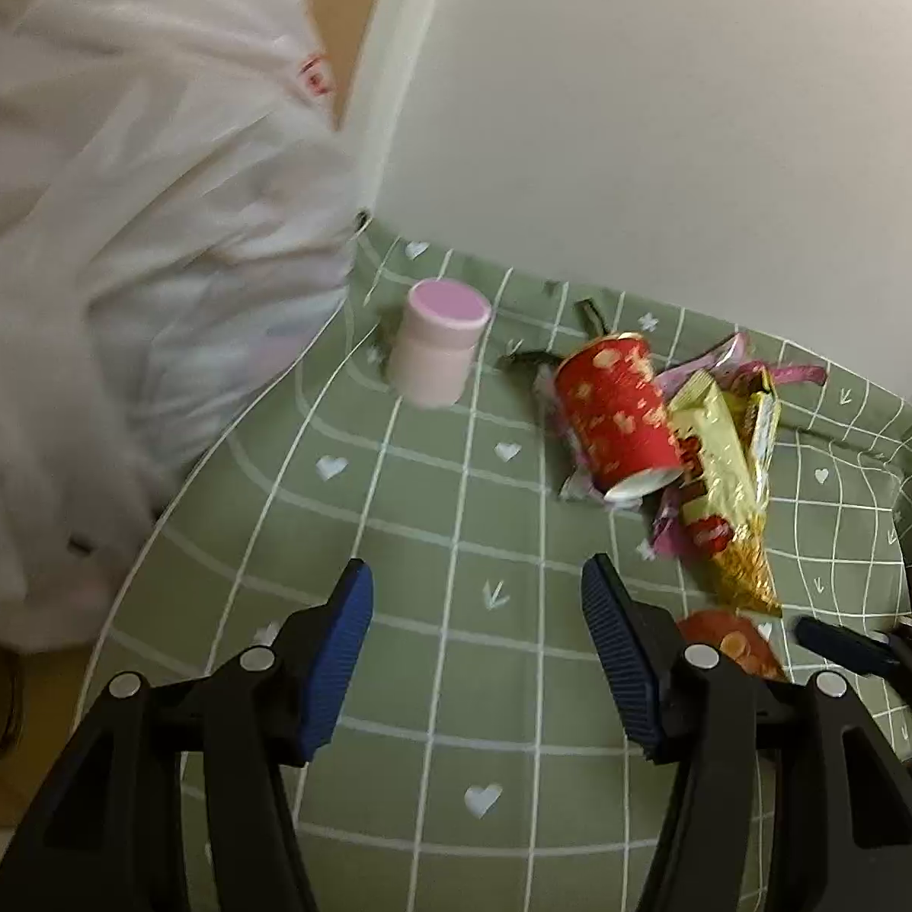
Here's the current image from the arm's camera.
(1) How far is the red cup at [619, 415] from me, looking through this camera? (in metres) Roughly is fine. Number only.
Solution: 0.25
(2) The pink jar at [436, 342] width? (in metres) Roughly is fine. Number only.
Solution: 0.05
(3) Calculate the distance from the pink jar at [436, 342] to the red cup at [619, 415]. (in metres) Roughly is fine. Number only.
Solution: 0.11
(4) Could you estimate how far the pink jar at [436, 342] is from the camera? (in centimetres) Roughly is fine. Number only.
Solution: 26
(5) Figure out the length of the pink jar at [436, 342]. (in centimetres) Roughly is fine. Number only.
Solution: 8
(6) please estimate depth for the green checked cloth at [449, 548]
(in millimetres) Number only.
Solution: 232
